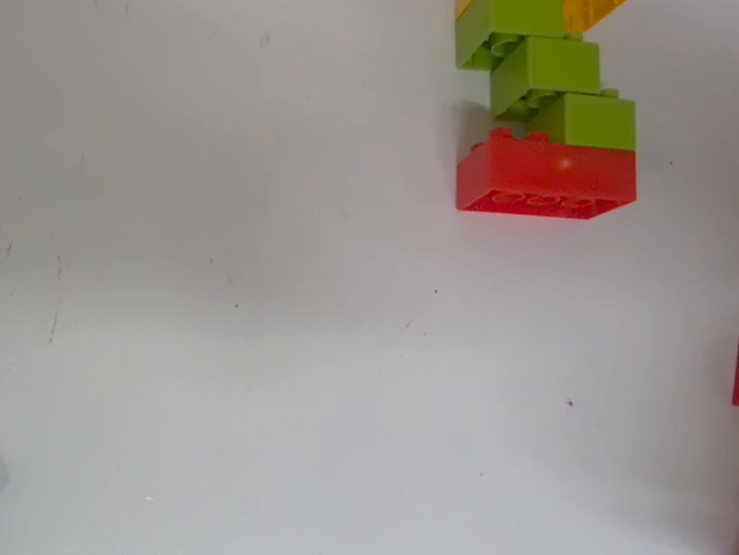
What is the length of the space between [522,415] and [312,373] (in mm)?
95

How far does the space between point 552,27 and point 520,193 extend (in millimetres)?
63

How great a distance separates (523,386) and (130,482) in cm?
16.7

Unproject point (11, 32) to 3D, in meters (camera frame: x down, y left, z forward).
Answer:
(-0.086, 0.137, 0.225)

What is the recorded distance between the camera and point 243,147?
0.802 ft

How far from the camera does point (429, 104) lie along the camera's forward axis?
27.1 cm

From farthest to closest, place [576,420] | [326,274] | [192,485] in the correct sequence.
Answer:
[576,420], [326,274], [192,485]

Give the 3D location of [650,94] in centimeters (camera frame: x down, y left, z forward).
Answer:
(-7.8, -13.0, 30.4)

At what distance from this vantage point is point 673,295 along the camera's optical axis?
29.3 centimetres

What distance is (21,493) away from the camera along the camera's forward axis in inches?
8.00

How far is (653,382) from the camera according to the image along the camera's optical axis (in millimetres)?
284

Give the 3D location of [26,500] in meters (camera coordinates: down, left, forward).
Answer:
(0.077, 0.126, 0.203)

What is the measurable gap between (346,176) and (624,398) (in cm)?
15.6

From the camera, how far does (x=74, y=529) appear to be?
20.7cm

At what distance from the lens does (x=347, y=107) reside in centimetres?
26.0

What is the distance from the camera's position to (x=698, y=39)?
31.5 cm

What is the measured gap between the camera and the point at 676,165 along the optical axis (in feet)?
0.993

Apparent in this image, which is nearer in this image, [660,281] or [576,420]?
[576,420]

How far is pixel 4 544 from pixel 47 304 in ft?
0.274

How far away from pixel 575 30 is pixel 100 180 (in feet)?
0.682

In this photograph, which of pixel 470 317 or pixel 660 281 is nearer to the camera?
pixel 470 317

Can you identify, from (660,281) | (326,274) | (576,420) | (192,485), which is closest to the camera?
(192,485)

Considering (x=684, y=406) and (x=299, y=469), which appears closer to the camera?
(x=299, y=469)
